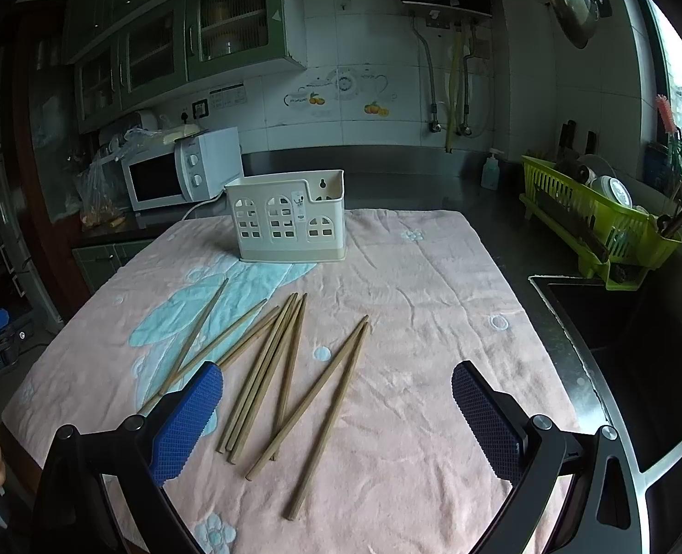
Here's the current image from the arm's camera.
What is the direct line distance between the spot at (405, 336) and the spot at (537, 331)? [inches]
8.2 inches
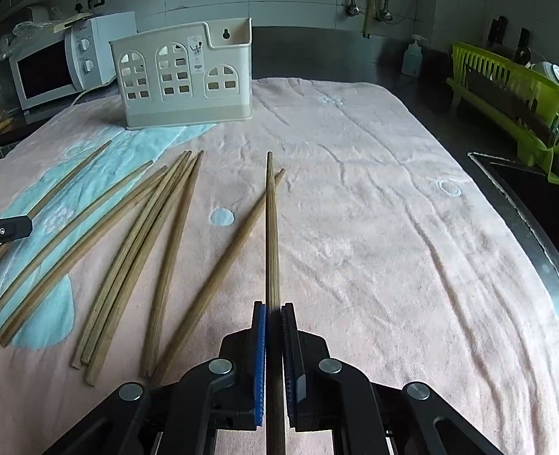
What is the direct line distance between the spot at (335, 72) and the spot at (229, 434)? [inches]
33.6 inches
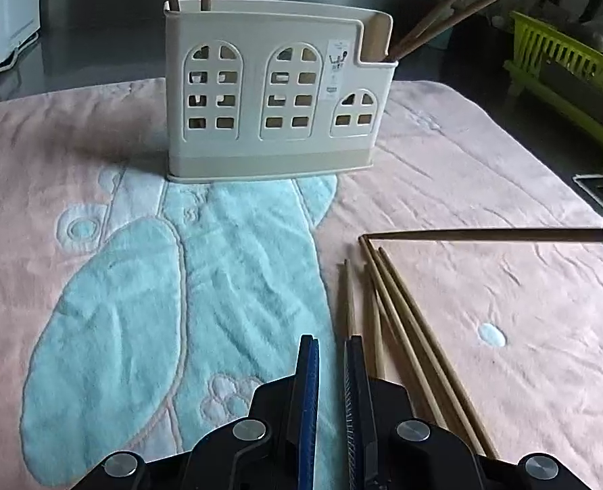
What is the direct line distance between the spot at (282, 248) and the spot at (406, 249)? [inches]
3.7 inches
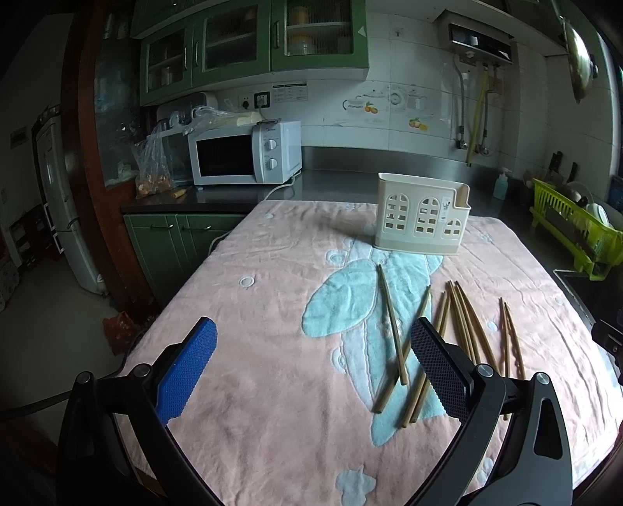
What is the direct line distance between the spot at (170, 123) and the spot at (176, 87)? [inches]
9.4 inches
